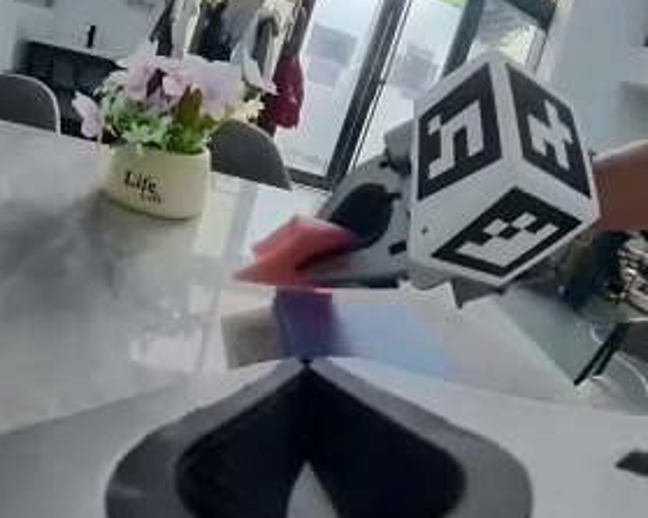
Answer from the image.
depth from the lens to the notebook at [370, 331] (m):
0.32
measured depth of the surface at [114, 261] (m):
0.28
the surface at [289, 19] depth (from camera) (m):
2.51
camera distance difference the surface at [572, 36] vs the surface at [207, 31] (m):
0.70
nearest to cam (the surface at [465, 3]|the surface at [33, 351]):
surface at [33, 351]
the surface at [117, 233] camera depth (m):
0.32
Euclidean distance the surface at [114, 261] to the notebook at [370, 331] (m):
0.24
